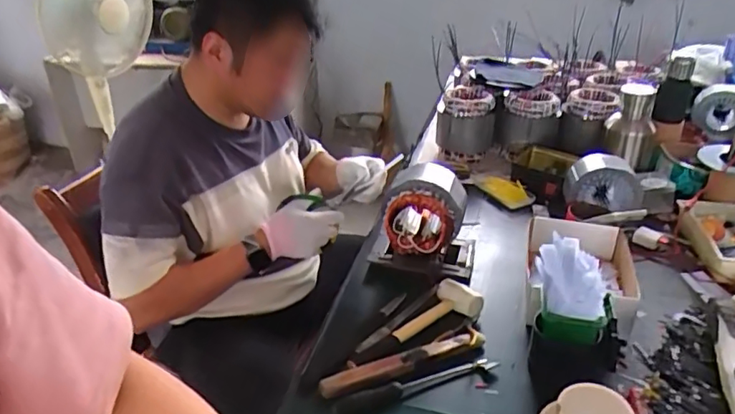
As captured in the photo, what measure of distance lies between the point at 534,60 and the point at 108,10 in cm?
128.3

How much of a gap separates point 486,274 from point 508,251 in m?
0.107

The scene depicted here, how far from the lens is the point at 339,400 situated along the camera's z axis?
2.615ft

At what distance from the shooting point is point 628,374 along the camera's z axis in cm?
85.1

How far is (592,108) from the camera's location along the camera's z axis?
4.192 ft

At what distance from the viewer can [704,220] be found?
1.132 metres

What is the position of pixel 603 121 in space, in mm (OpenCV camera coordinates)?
(529, -192, 1256)

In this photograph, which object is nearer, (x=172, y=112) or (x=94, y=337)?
(x=94, y=337)

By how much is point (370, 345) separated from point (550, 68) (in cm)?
94.4

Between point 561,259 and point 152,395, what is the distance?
0.567 m

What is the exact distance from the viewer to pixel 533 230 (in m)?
1.064

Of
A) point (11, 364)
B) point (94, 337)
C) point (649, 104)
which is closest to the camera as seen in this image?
point (11, 364)

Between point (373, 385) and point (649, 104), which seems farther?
point (649, 104)

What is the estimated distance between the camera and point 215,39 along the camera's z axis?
885mm

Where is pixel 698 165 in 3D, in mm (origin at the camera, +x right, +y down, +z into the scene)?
(700, -87, 1183)

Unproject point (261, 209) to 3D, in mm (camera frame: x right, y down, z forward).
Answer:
(-197, 5, 1042)

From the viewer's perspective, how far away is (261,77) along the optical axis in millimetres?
936

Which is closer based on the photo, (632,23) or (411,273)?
(411,273)

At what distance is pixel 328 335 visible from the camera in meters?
0.944

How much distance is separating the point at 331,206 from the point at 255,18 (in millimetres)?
343

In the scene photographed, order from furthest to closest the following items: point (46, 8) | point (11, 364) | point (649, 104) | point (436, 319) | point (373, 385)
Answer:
point (46, 8)
point (649, 104)
point (436, 319)
point (373, 385)
point (11, 364)

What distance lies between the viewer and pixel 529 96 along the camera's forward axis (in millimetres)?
1303

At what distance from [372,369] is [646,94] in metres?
0.843
